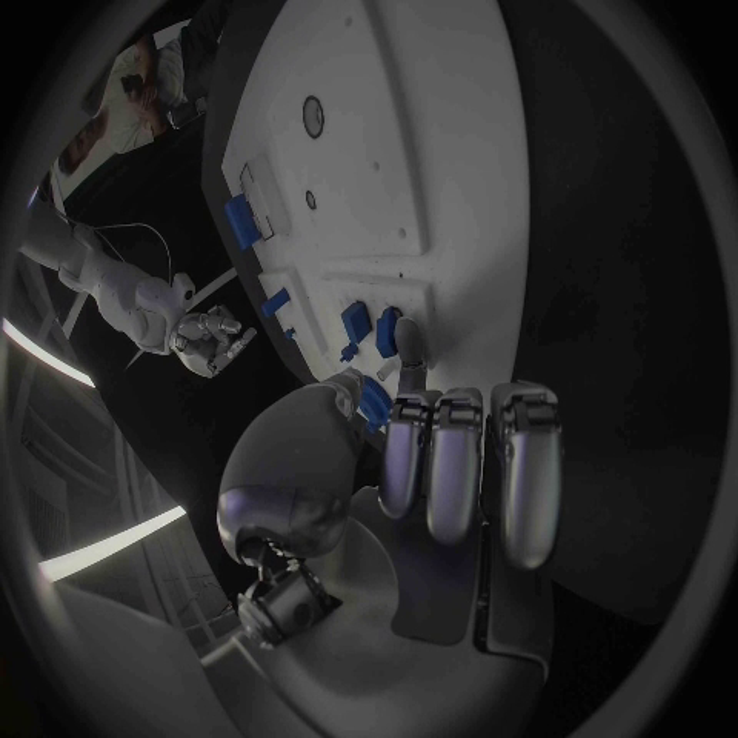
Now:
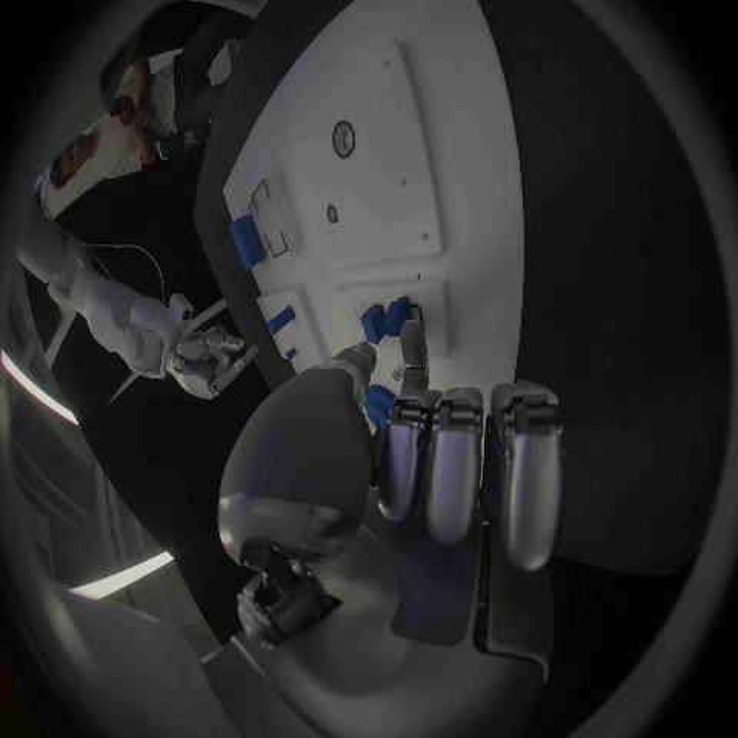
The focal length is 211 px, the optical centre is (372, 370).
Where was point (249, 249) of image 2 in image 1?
[245, 229]
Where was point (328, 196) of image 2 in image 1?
[305, 180]
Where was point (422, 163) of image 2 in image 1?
[396, 143]
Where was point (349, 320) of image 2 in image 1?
[336, 310]
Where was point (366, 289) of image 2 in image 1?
[349, 283]
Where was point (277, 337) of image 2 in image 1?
[277, 314]
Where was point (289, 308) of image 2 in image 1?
[284, 290]
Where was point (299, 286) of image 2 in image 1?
[292, 269]
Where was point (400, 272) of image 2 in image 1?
[382, 269]
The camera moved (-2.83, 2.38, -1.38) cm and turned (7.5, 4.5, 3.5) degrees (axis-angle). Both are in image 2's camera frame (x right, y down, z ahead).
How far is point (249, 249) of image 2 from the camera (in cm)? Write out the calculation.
In image 1: (245, 229)
Lens distortion: too large to triangulate
Depth by eye ≈ 24.4 cm
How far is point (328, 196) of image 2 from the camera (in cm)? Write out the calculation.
In image 1: (305, 180)
Lens distortion: too large to triangulate
Depth by eye ≈ 14.6 cm
